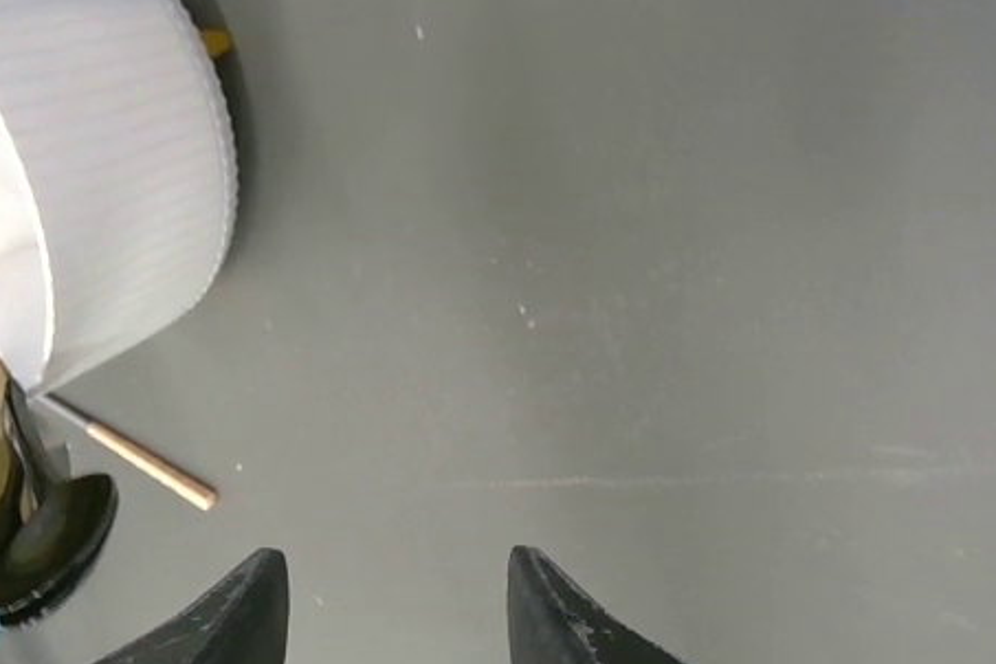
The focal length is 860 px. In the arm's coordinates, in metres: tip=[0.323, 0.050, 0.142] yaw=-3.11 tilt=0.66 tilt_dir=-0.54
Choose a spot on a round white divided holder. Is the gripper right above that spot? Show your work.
Round white divided holder: at (62, 122)
Spot straight below the gripper: (652, 324)
Error right in the picture ≈ -0.133 m
Error up in the picture ≈ 0.053 m
Picture right, in the arm's axes = (cos(yaw), sin(yaw)) = (cos(-3.11), sin(-3.11)) = (-1.000, -0.032)
Picture up, in the arm's axes = (-sin(yaw), cos(yaw)) = (0.032, -1.000)
Move = error right * picture right + error up * picture up = -0.133 * (-1.000, -0.032) + 0.053 * (0.032, -1.000) = (0.135, -0.049) m
New position = tip + move = (0.323, 0.050) + (0.135, -0.049) = (0.458, 0.001) m
Distance to move = sqrt(0.135^2 + (-0.049)^2) = 0.144 m
Lined up (within 0.02 m)? 0.144 >= 0.02, so no
